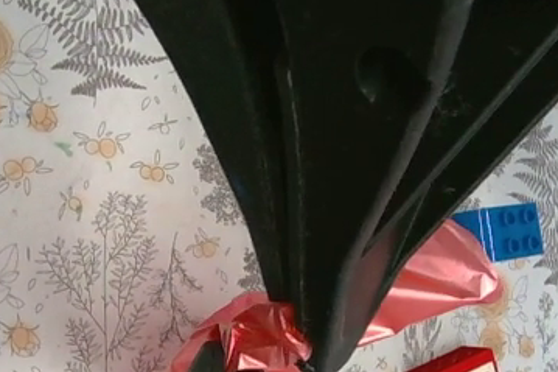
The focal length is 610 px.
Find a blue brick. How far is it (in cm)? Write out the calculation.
Pixel: (504, 231)
Endpoints: (495, 205), (502, 261)
Apparent size = √((502 - 495)² + (261 - 205)²) = 56 px
Real size ≈ 3.2 cm
Depth = focal length × real size / apparent size = 610 × 3.2 / 56 = 34.9 cm
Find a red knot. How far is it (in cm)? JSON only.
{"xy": [263, 336], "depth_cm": 11.9}
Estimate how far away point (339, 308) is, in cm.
10.5
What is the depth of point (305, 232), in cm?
9.4
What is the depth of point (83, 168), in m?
0.392
